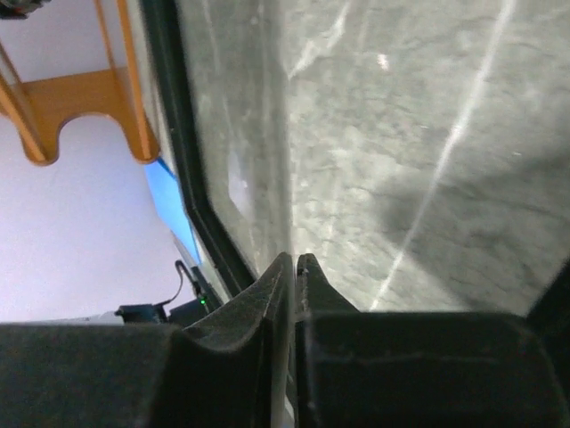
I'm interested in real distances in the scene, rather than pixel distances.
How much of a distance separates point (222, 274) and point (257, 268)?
59mm

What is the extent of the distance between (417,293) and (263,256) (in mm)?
174

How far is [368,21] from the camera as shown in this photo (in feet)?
0.39

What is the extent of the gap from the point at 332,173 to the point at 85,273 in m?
0.77

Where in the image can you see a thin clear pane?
[235,178]

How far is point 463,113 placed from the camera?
97mm

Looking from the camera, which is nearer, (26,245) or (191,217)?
(191,217)

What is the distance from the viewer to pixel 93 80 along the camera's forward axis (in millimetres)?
638

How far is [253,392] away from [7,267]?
2.699 ft

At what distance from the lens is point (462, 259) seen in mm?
114

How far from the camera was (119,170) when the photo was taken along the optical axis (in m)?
0.75

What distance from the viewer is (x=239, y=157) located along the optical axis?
0.28m

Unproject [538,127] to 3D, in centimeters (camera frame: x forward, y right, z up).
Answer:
(8.1, 5.6, 1.9)

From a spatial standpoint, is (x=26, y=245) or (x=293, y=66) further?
(x=26, y=245)

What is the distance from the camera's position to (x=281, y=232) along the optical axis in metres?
0.25

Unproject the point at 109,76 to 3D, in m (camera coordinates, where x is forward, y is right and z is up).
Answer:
(0.648, -0.287, 0.225)

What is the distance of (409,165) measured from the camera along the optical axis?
122 mm

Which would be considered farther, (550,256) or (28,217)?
(28,217)
